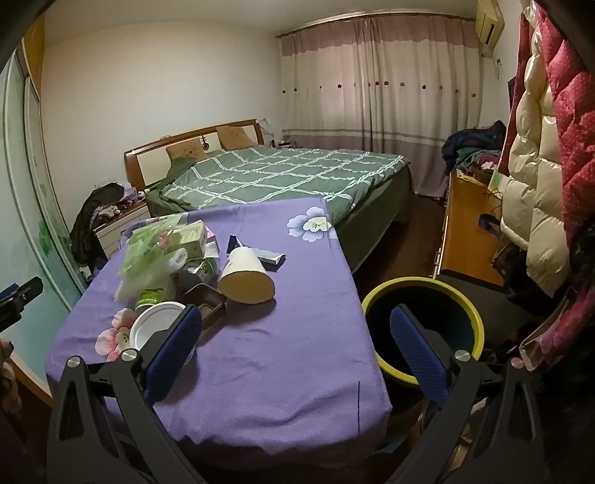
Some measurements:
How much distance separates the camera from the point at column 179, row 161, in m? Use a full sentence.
Measured from the camera, the point at column 179, row 161 is 2.009 metres away.
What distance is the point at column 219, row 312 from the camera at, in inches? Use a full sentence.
Looking through the camera, the point at column 219, row 312 is about 12.0 inches away.
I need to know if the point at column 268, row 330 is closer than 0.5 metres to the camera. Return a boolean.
True
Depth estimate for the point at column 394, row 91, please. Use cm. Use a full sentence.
In camera coordinates, the point at column 394, row 91 has a depth of 219.6 centimetres.
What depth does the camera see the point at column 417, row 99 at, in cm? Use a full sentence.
The range from the camera to the point at column 417, row 99 is 207.3 centimetres.
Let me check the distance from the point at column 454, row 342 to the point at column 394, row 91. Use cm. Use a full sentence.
The point at column 394, row 91 lies at a distance from the point at column 454, row 342 of about 295.0 centimetres.
